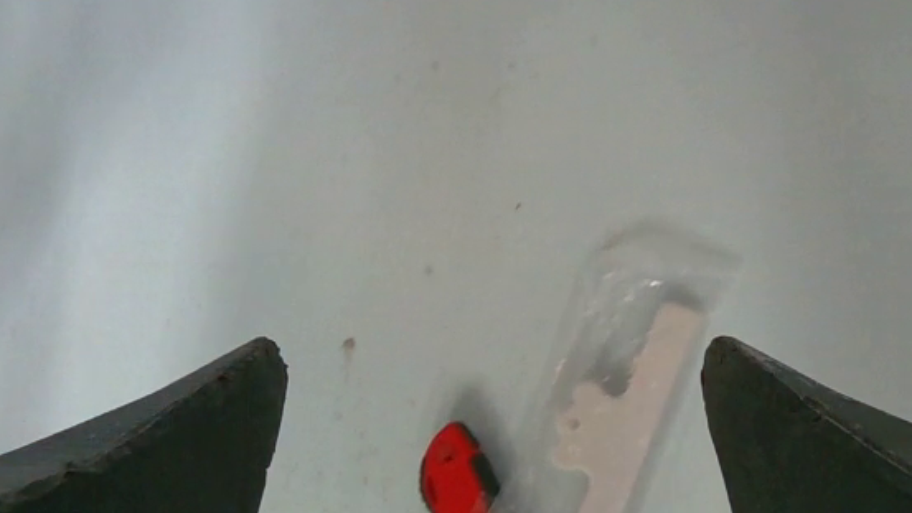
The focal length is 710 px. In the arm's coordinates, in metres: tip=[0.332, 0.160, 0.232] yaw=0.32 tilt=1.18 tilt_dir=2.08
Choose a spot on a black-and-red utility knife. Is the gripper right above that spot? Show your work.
Black-and-red utility knife: pixel (456, 479)
Spot straight below the gripper: (692, 408)
Gap right in the picture ≈ -0.119 m
Gap up in the picture ≈ -0.033 m
Picture right, in the arm's axes = (cos(yaw), sin(yaw)) = (cos(0.32), sin(0.32)) = (0.949, 0.315)
Picture up, in the arm's axes = (-sin(yaw), cos(yaw)) = (-0.315, 0.949)
Move = gap right × picture right + gap up × picture up = -0.119 × (0.949, 0.315) + (-0.033) × (-0.315, 0.949) = (-0.103, -0.069) m
Target = tip + move = (0.332, 0.160) + (-0.103, -0.069) = (0.229, 0.091) m
Length of the move = √((-0.103)² + (-0.069)²) = 0.124 m
Lined up (within 0.02 m)? 0.124 ≥ 0.02, so no
